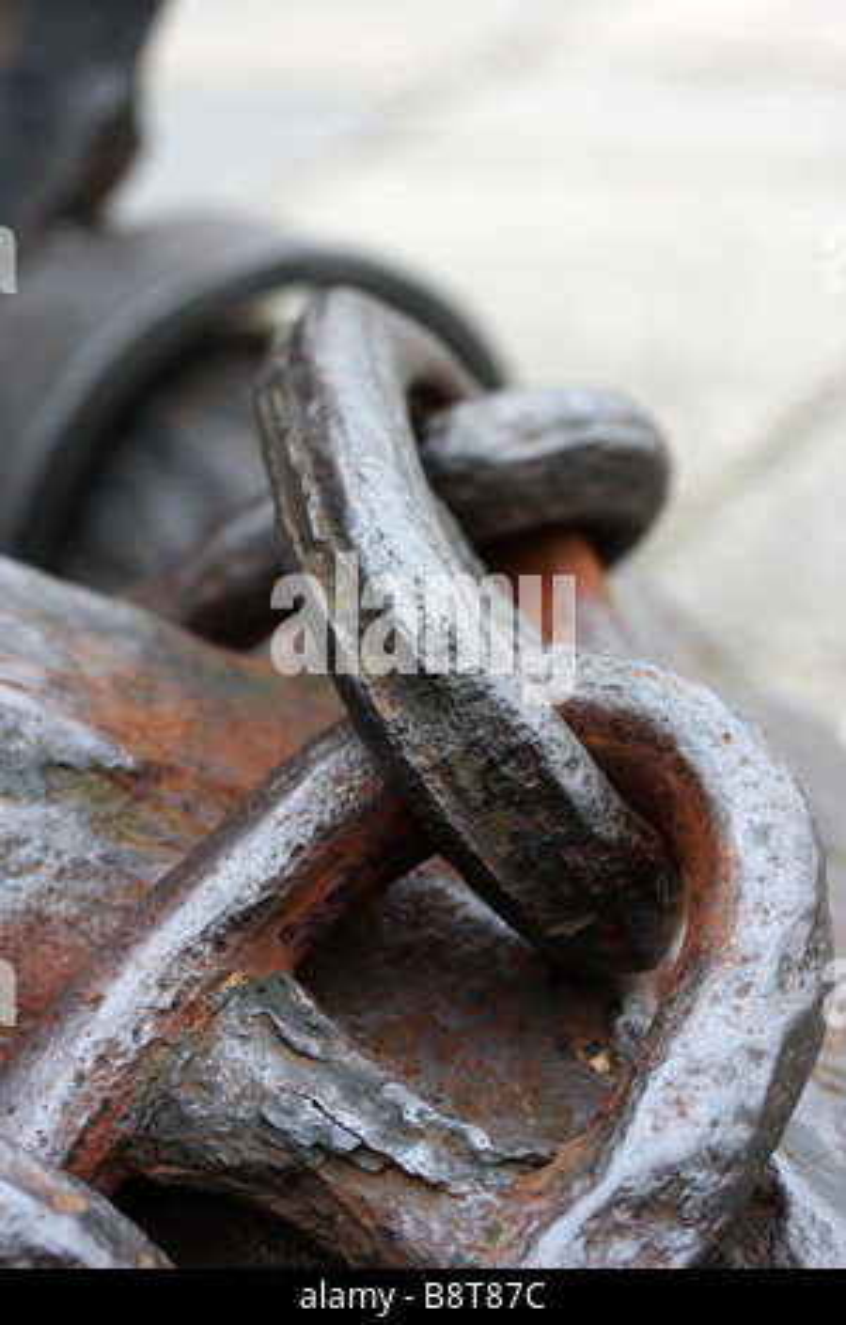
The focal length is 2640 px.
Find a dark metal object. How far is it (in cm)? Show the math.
Pixel: (446, 714)
Edge pixels: (300, 325), (593, 962)
Size in pixels = √((593 - 300)² + (962 - 325)²) = 701 px
Physical size ≈ 17.0 cm
Depth = focal length · physical size / size in pixels = 2640 · 17.0 / 701 = 64.0 cm
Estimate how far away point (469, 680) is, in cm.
62.1
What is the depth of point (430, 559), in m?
0.641
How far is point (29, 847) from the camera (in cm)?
68.2
